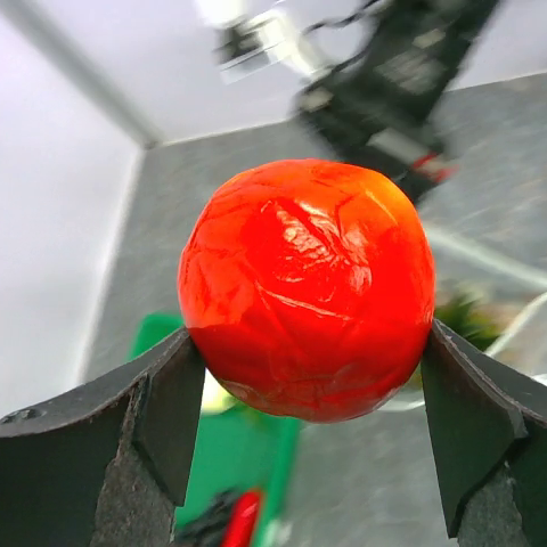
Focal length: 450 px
Q1. Tell me how wide the red tomato at (x=307, y=279) is. Give it in meters. A rough figure will do.
A1. 0.07 meters

Q2. Depth check: which is nearer the camera, the red chili at (x=246, y=509) or the red tomato at (x=307, y=279)?
A2. the red tomato

Q3. Say how far the red tomato at (x=307, y=279) is from the red chili at (x=246, y=509). Give it in meters. A rough figure will do.
A3. 0.46 meters

Q4. The green tray is how far from the camera? Give it in meters. A rough figure will do.
A4. 0.53 meters

